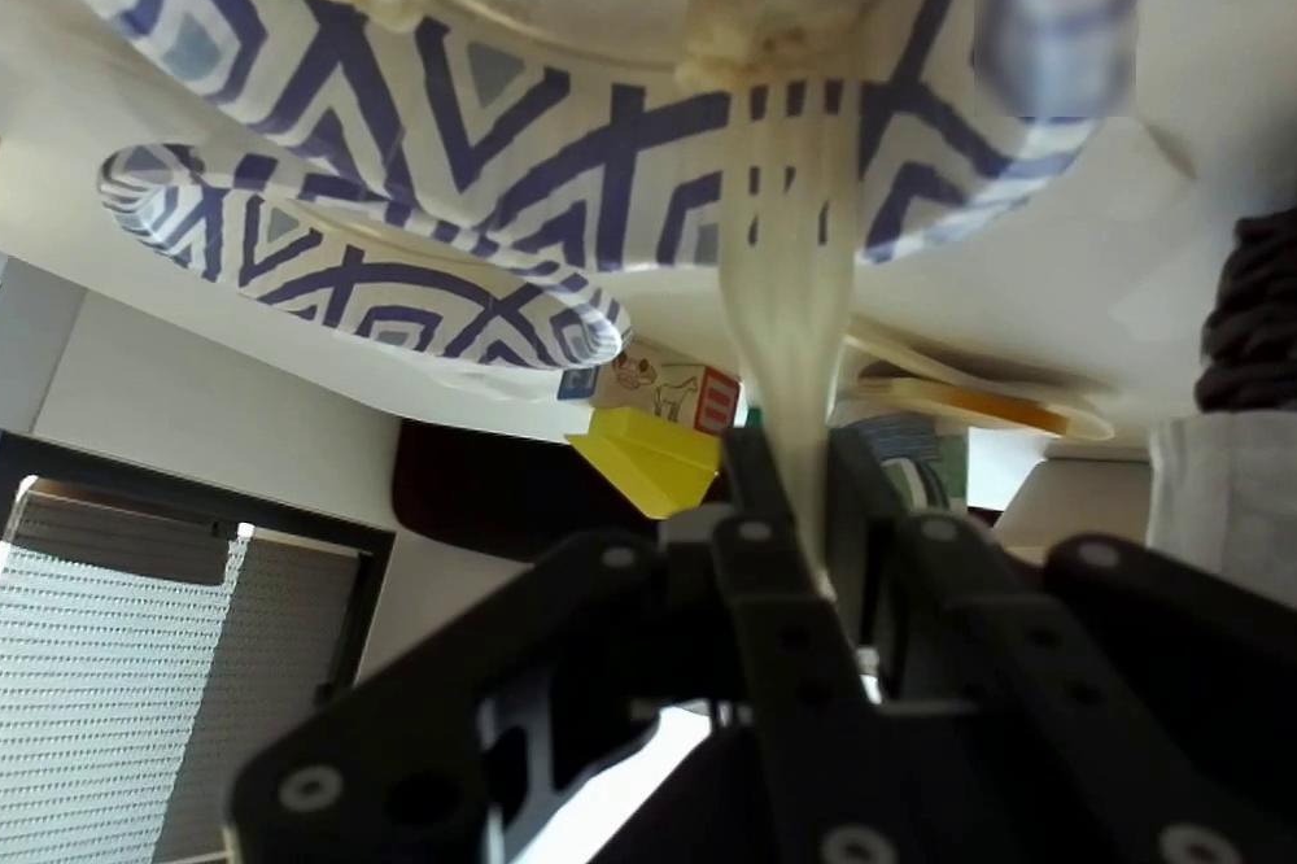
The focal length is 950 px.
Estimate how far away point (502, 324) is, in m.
0.331
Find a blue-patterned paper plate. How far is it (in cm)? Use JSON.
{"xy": [214, 206], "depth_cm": 29.0}
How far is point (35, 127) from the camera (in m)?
0.315
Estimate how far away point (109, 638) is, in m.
1.179
